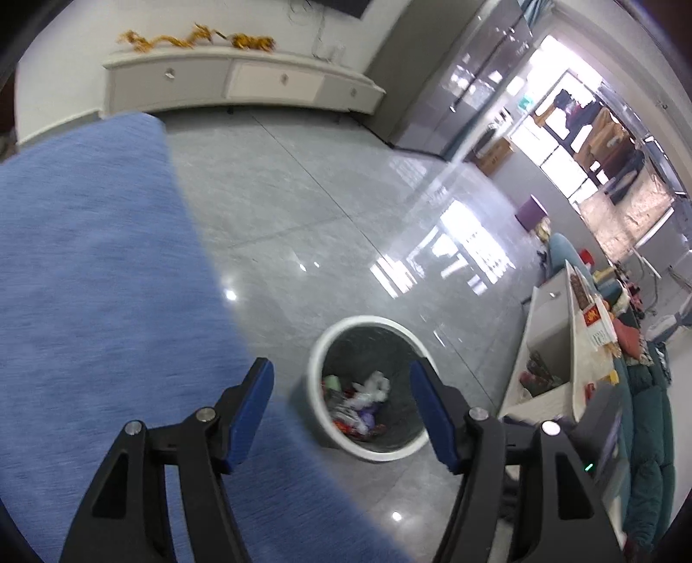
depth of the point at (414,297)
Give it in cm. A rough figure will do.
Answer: approximately 96 cm
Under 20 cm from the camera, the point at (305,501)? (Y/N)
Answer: Y
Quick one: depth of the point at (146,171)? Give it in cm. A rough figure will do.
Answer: approximately 17 cm
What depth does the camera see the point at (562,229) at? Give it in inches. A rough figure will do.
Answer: approximately 108 in
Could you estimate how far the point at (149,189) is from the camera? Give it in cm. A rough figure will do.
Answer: approximately 17 cm
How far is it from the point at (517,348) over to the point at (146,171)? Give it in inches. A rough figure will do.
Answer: approximately 59 in
